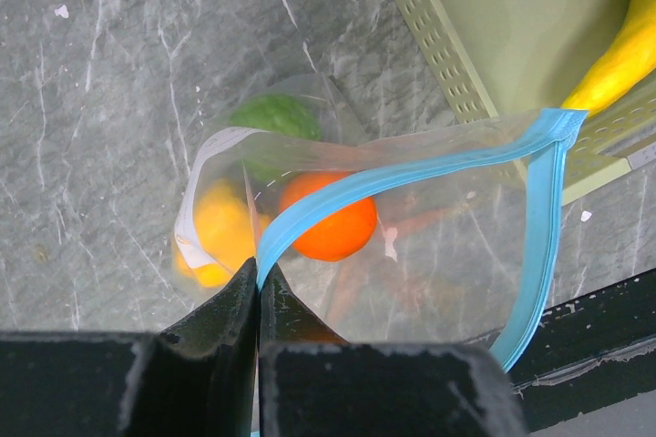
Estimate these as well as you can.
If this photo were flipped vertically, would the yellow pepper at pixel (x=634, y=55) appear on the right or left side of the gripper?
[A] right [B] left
A
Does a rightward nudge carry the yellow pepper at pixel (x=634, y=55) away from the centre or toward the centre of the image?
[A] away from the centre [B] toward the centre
A
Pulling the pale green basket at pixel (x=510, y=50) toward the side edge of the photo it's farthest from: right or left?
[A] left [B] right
A
